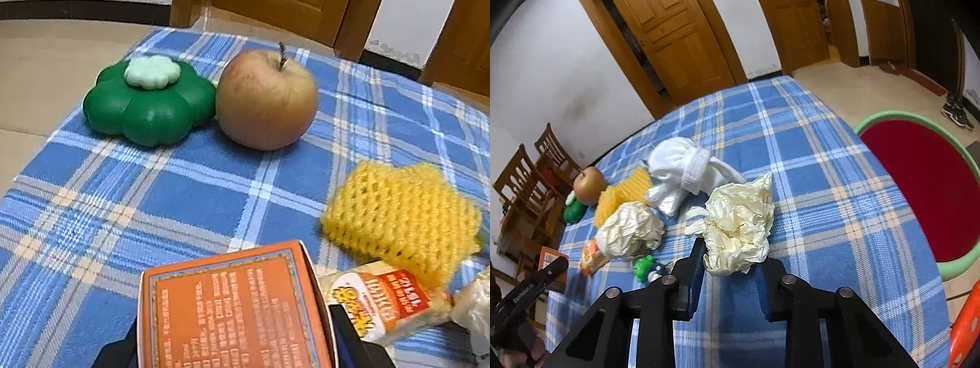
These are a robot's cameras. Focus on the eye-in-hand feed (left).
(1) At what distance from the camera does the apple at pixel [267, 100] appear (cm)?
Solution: 20.4
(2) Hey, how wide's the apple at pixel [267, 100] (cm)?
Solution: 6.5
